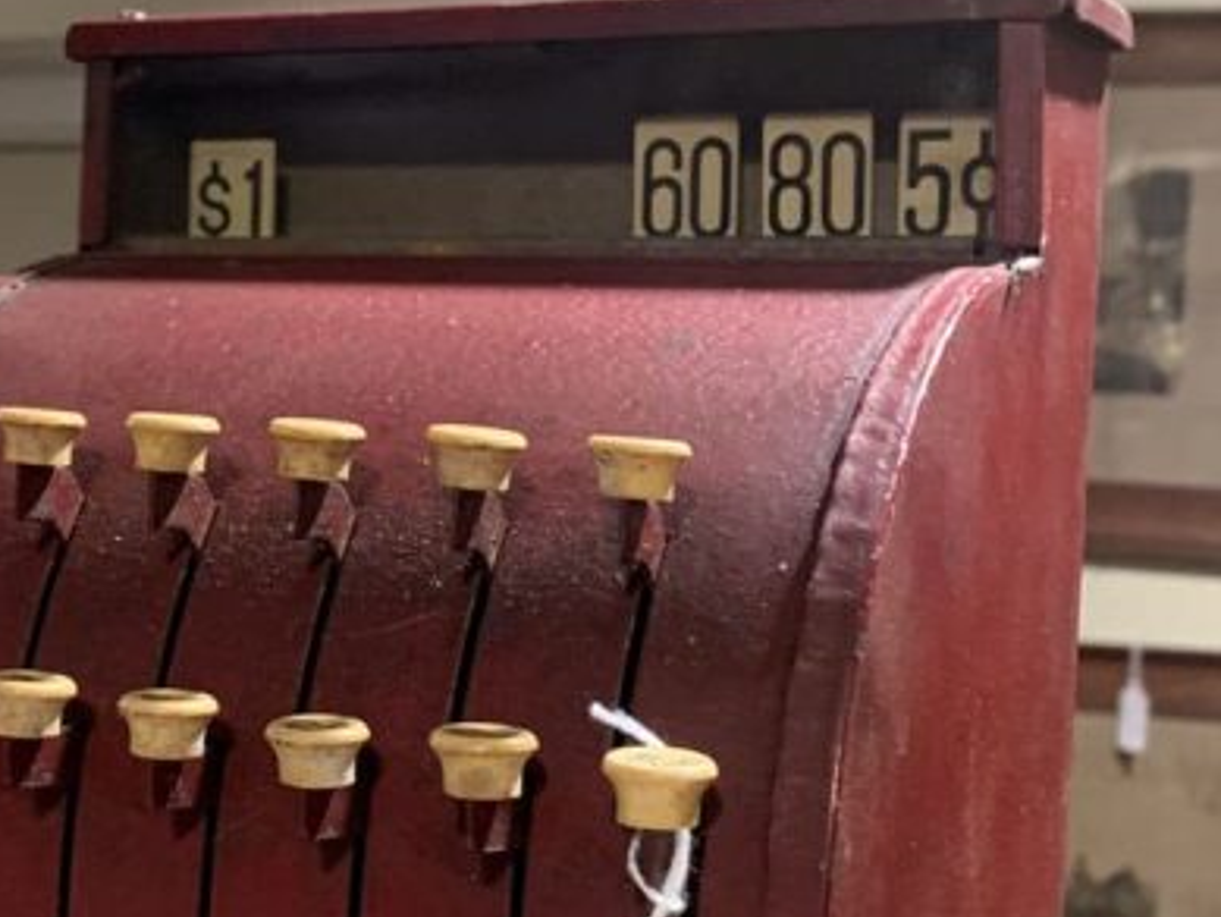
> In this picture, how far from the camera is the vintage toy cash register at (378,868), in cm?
About 51.2 cm.
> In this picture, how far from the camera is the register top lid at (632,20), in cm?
About 56.3 cm.
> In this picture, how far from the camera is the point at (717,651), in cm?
About 49.6 cm.
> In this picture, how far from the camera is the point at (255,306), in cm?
About 57.2 cm.
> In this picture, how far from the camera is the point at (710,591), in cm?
About 50.0 cm.
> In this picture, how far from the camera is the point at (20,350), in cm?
About 57.7 cm.
